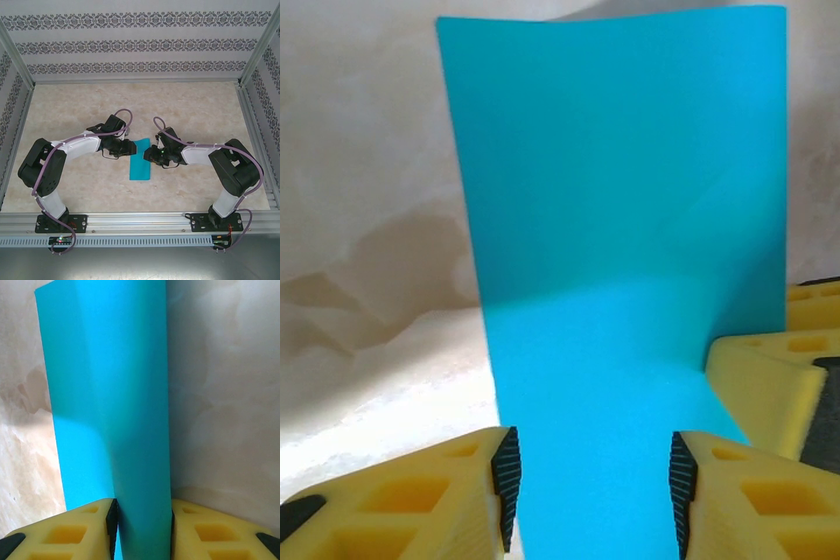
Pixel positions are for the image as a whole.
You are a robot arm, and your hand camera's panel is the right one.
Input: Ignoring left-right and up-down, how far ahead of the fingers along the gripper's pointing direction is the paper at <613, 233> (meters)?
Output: That'd be 0.05m.
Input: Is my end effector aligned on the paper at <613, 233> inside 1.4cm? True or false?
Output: False
